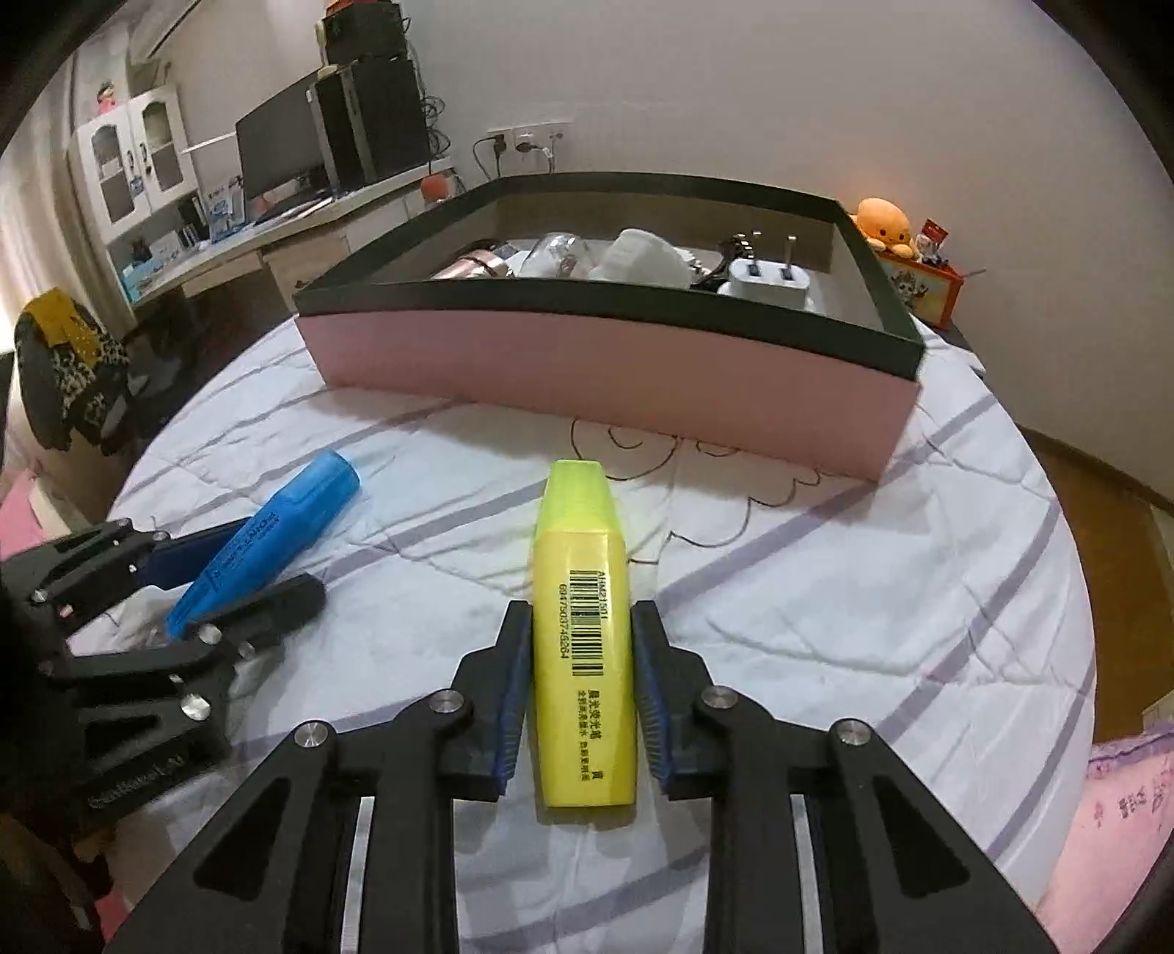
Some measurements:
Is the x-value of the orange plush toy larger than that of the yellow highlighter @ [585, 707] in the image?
yes
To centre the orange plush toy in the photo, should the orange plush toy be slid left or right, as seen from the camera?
left
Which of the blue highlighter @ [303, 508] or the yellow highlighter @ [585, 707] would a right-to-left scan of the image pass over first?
the yellow highlighter
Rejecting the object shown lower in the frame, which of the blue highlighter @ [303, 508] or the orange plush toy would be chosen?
the orange plush toy
